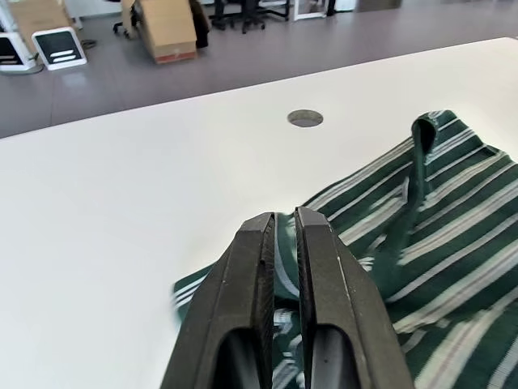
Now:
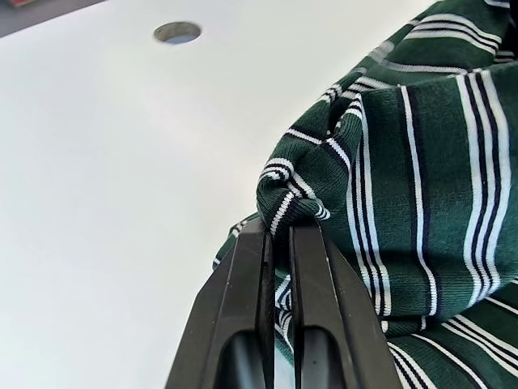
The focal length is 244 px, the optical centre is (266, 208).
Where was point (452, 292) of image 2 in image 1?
out of view
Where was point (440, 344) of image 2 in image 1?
out of view
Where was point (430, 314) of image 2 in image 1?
out of view
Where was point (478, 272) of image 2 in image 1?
out of view
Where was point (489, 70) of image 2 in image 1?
out of view
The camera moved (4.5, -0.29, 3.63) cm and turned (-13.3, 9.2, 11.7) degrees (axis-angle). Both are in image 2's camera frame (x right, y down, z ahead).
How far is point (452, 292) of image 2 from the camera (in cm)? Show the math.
In image 1: out of view, so can't triangulate
Estimated depth: about 9.9 cm
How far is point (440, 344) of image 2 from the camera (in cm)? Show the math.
In image 1: out of view, so can't triangulate
Estimated depth: about 10.2 cm
